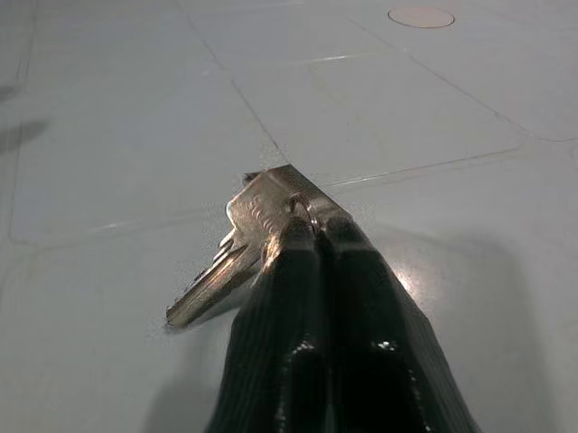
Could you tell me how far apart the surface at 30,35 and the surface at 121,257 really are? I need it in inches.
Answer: Estimated: 8.9 inches.
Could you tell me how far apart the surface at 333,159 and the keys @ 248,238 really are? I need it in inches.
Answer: Estimated: 2.2 inches.
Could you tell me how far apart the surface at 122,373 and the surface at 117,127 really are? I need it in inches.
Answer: Estimated: 4.7 inches.
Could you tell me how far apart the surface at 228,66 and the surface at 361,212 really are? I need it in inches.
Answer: Estimated: 5.3 inches.
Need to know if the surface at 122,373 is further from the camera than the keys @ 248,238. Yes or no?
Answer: No
